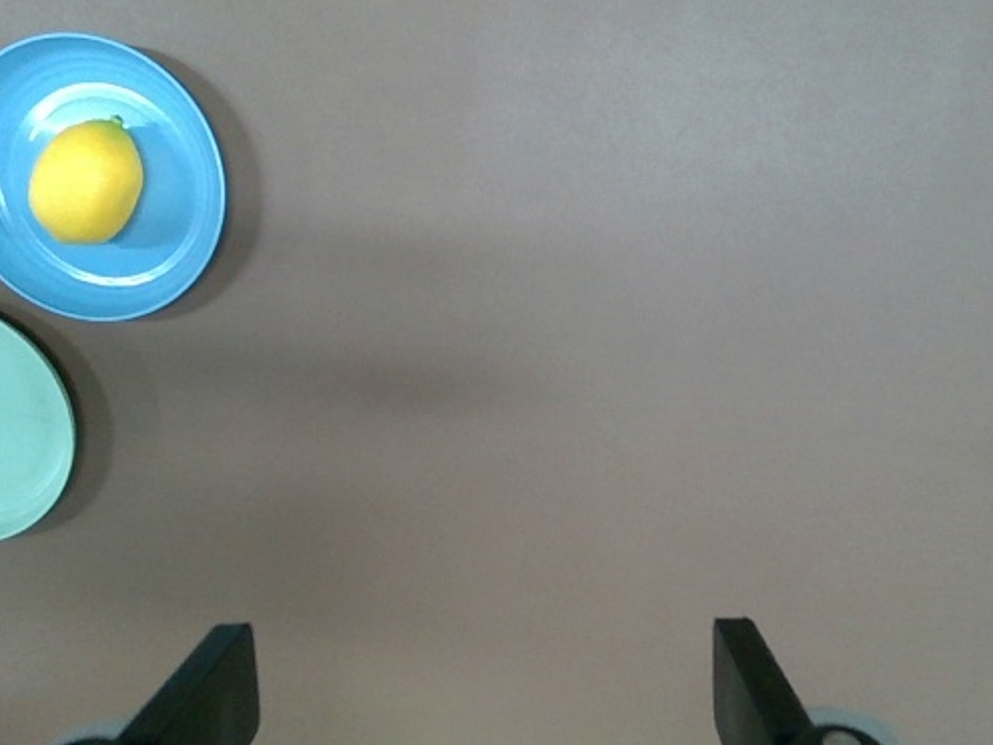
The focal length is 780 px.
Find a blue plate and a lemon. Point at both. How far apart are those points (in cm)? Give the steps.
Blue plate: at (49, 83), depth ≈ 54.6 cm
Lemon: at (85, 179), depth ≈ 51.1 cm
Offset across the image ≈ 8.9 cm
Depth offset = 54.6 - 51.1 = 3.5 cm
Total distance = √(offset across the image² + depth offset²) = √(8.9² + 3.5²) = 9.6 cm
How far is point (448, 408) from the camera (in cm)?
60.1
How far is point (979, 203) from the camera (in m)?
0.55
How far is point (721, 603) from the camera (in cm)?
63.1
